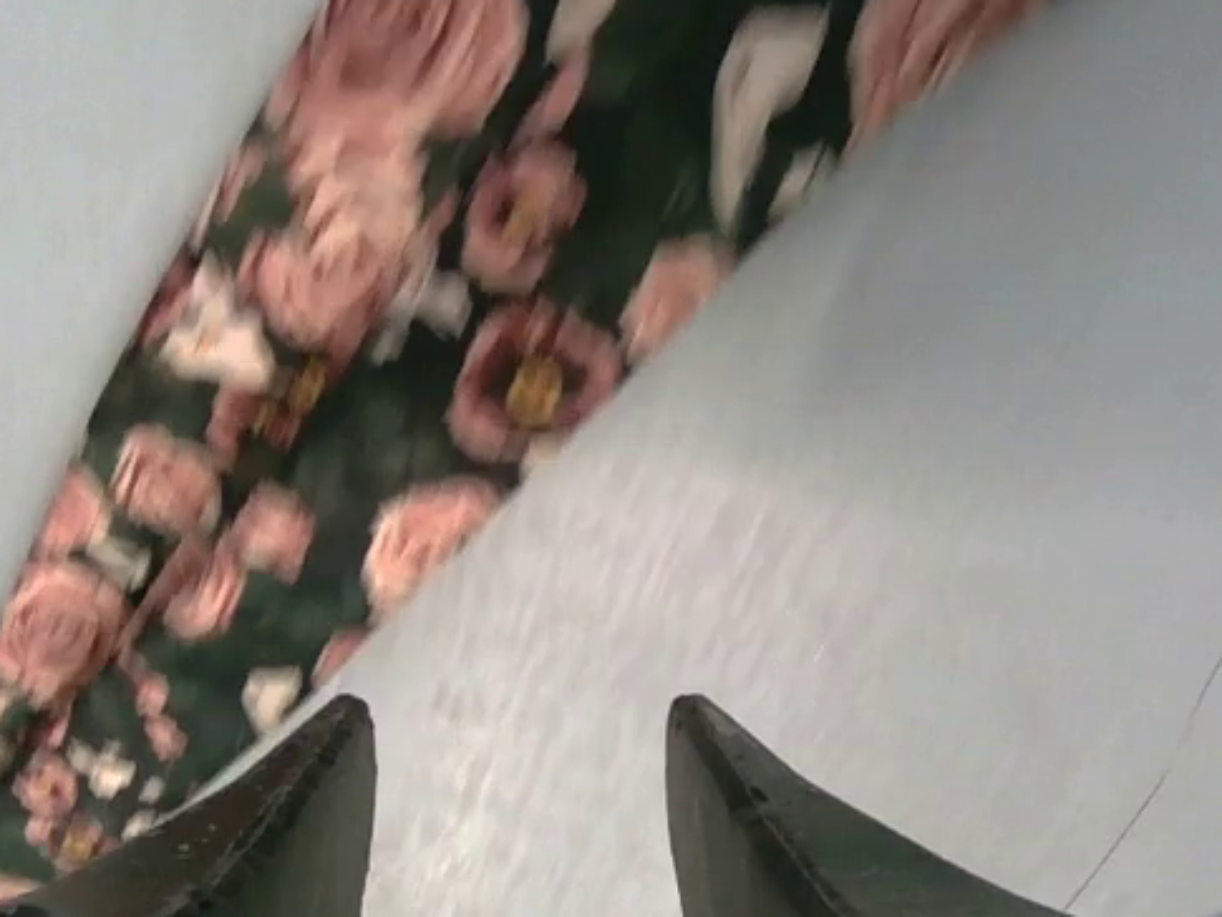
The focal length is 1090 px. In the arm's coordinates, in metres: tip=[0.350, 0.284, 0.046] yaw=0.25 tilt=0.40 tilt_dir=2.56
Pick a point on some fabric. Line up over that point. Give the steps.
Fabric: at (530, 149)
Spot straight below the gripper: (582, 565)
Offset right in the image ~ -0.007 m
Offset up in the image ~ 0.067 m
Image right, in the arm's axes = (cos(yaw), sin(yaw)) = (cos(0.25), sin(0.25)) = (0.969, 0.247)
Image up, in the arm's axes = (-sin(yaw), cos(yaw)) = (-0.247, 0.969)
Move = offset right * image right + offset up * image up = -0.007 * (0.969, 0.247) + 0.067 * (-0.247, 0.969) = (-0.023, 0.063) m
Target = tip + move = (0.350, 0.284) + (-0.023, 0.063) = (0.327, 0.347) m
Distance to move = sqrt((-0.023)**2 + 0.063**2) = 0.067 m
Lined up to begin with (within 0.02 m)? 0.067 >= 0.02, so no
